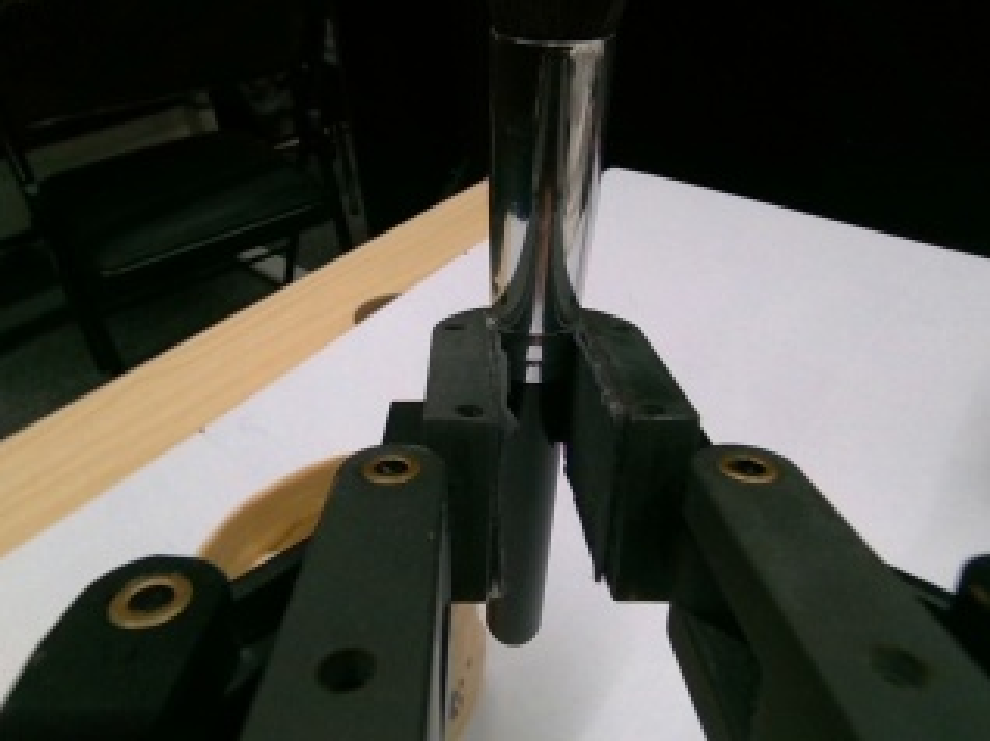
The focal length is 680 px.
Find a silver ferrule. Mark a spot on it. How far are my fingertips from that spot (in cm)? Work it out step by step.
Where the fingertips would meet: at (545, 379), depth ~ 11.2 cm
Silver ferrule: at (546, 76), depth ~ 7.6 cm
Ahead = object depth - fingertip depth = 7.6 - 11.2 = -3.6 cm
Right of the fingertips ~ -0.3 cm
Down from the fingertips ~ -3.5 cm
Total distance = sqrt(ahead**2 + right**2 + down**2) = sqrt((-3.6)**2 + (-0.3)**2 + (-3.5)**2) = 5.0 cm
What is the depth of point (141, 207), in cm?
103.0
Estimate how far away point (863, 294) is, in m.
0.41
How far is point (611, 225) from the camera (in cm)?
48.1
